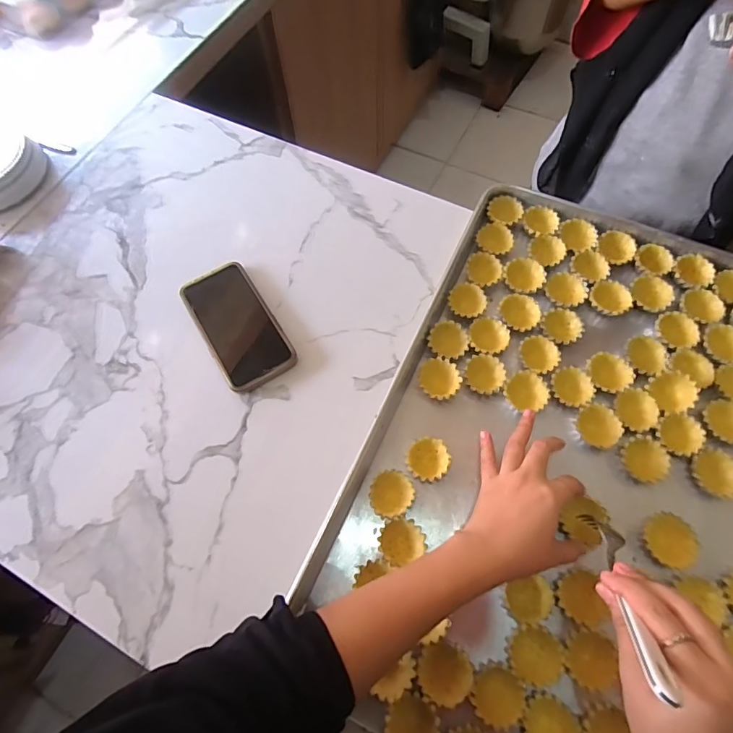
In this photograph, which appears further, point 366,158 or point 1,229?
point 366,158

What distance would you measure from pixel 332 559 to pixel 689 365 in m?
0.42

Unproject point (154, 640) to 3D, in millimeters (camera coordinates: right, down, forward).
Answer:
(-190, 245, 400)

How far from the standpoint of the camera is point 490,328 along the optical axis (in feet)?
1.63

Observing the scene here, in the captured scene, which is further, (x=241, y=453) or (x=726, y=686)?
(x=241, y=453)

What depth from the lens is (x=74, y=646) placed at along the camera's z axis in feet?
3.54

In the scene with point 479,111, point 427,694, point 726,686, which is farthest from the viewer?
point 479,111

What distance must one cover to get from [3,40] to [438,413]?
88.2 centimetres

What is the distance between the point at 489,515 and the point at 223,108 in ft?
2.76

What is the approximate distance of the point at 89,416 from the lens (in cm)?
49.0

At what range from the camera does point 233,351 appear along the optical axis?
51.6 cm

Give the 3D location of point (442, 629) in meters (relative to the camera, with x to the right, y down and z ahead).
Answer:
(0.065, 0.225, 0.381)

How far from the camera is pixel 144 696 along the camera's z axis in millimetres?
245

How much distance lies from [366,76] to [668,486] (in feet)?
4.00

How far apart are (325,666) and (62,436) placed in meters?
0.37

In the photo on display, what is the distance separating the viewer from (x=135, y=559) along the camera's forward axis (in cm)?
42.7

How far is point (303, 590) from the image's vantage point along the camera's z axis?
1.308 ft

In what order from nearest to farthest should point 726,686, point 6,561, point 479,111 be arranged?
point 726,686 < point 6,561 < point 479,111

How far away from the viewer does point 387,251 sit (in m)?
0.55

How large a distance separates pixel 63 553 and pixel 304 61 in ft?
3.28

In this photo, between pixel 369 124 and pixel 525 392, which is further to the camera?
pixel 369 124

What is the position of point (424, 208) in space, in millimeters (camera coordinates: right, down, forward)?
(75, -203, 573)

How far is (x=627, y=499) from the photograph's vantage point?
438mm
